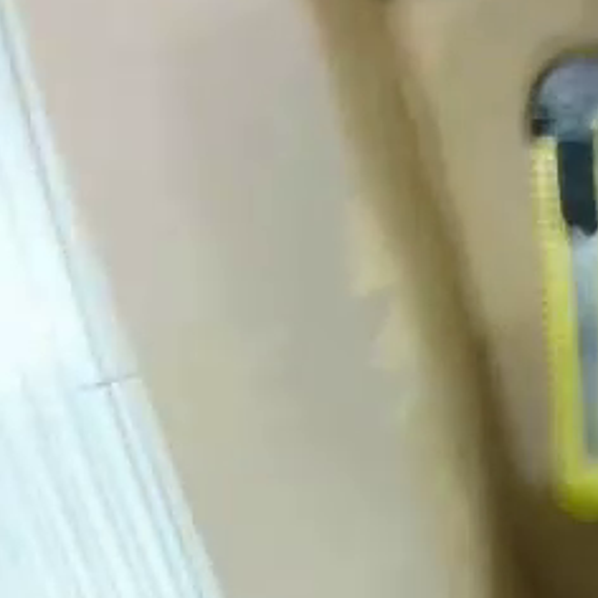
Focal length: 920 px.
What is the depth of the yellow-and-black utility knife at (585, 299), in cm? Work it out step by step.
Actual span ≈ 15.3 cm
Edges: (585, 51), (585, 518)
Span in the image = 518 - 51 = 467 px
Distance = focal length * actual span / span in the image = 920 * 15.3 / 467 = 30.1 cm
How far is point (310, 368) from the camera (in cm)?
32.4
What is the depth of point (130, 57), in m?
0.31
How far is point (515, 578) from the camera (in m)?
0.29
